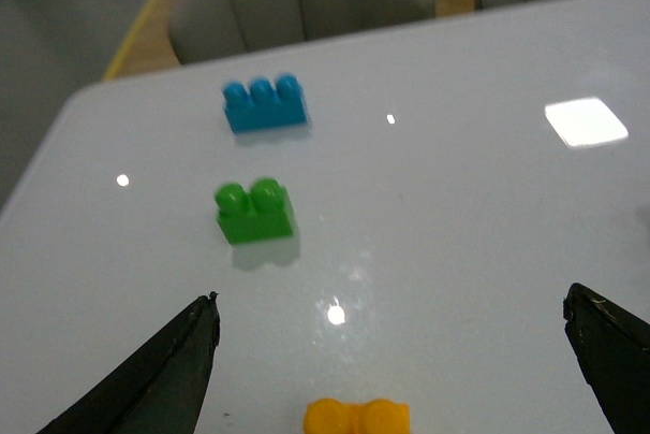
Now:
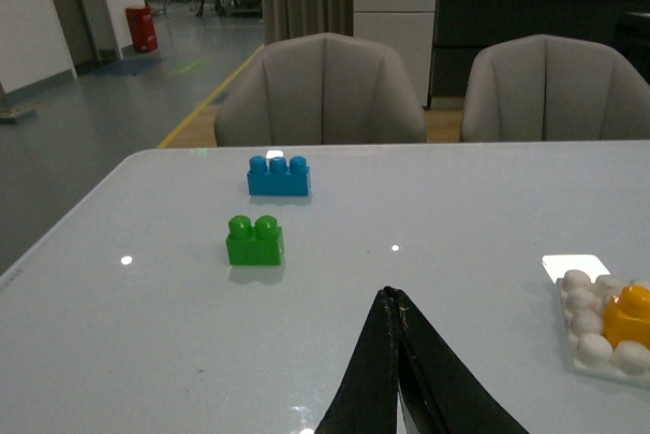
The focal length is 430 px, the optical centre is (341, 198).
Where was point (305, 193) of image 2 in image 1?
[302, 120]
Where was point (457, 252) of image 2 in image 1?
[513, 181]
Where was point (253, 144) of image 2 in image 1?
[223, 54]
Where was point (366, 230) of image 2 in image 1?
[390, 164]
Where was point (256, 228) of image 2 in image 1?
[253, 197]
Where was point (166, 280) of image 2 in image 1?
[155, 280]
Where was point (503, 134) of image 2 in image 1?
out of view
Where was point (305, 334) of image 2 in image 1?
[345, 337]
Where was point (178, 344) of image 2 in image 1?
hidden
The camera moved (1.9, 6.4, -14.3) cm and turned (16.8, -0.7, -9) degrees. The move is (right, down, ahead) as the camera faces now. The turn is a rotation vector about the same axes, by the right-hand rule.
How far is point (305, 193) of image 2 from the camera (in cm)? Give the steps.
Same point in image 1: (302, 120)
Lens distortion: small
Corrected for the turn = (302, 120) rotated by (-16.8, 0.7, 9) degrees = (310, 242)
Parallax in y = 242 - 193 = 49 px
Pixels from centre = 242 - 198 = 44 px
Depth = (focal length * move down - pixels from centre * move ahead) / parallax = (430 * 6.4 - 44 * (-14.3)) / 49 = (2752 - (-629.2)) / 49 = 3381.2 / 49 = 69.0 cm
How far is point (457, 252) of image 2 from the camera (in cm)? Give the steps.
Same point in image 1: (513, 181)
Lens distortion: small
Corrected for the turn = (513, 181) rotated by (-16.8, 0.7, 9) degrees = (517, 339)
Parallax in y = 339 - 252 = 87 px
Pixels from centre = 339 - 198 = 141 px
Depth = (focal length * move down - pixels from centre * move ahead) / parallax = (430 * 6.4 - 141 * (-14.3)) / 87 = (2752 - (-2016.3)) / 87 = 4768.3 / 87 = 54.8 cm
